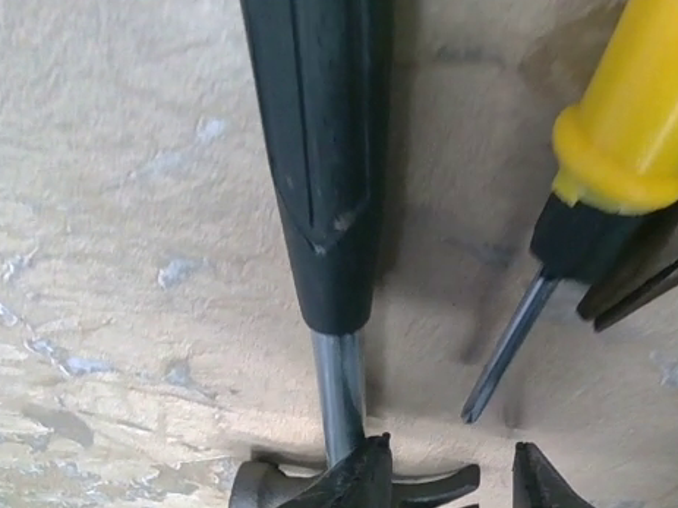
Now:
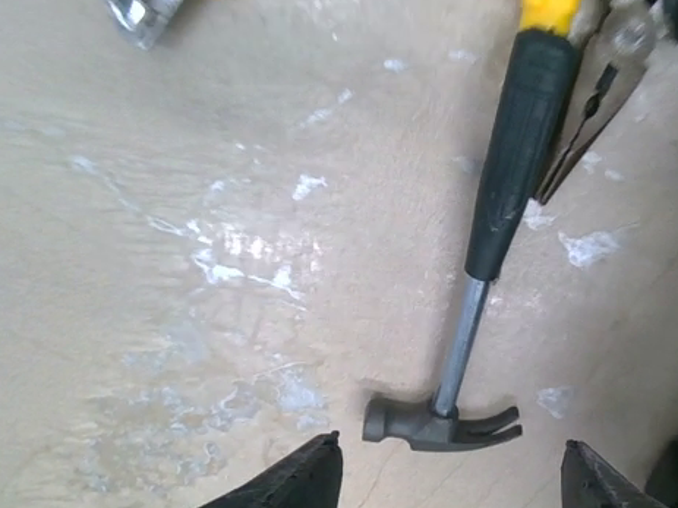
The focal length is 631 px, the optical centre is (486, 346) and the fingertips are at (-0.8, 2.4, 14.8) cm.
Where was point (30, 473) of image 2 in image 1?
out of view
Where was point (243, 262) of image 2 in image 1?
[112, 357]
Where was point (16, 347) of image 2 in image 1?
out of view
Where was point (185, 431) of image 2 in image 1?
[106, 497]
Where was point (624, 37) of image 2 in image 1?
out of view
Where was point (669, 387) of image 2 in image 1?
out of view
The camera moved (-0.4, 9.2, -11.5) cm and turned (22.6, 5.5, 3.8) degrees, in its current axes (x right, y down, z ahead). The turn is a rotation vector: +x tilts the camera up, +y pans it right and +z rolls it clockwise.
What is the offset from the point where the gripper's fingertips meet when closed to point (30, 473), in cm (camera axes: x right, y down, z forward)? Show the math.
In image 1: out of view, so can't triangulate
Depth by eye ≈ 27.4 cm
Right of the camera ≈ -20.1 cm
Down from the camera ≈ 5.6 cm
Offset = (right, down, depth) − fingertips = (-20.1, 5.6, 27.4) − (-0.8, 2.4, 14.8) = (-19.3, 3.2, 12.6) cm
Between the fingers? no
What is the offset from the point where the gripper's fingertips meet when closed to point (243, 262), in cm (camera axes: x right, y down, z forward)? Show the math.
In image 1: (112, 357)
Lens distortion: small
Corrected for the turn = (112, 357) rotated by (-22.6, -5.5, -3.8) degrees = (-10, 665)
Parallax in y = 665 − 262 = 403 px
Pixels from centre = 665 − 346 = 319 px
Depth = (focal length × move down − pixels from centre × move ahead) / parallax = (631 × 9.2 − 319 × (-11.5)) / 403 = (5805.2 − (-3668.5)) / 403 = 9473.7 / 403 = 23.5 cm
Right of the camera = (x − centre x) × depth / focal length = (243 − 486) × 23.5 / 631 = -9.0 cm
Down from the camera = (y − centre y) × depth / focal length = (262 − 346) × 23.5 / 631 = -3.1 cm
Offset = (right, down, depth) − fingertips = (-9.0, -3.1, 23.5) − (-0.8, 2.4, 14.8) = (-8.2, -5.5, 8.7) cm
Between the fingers? no
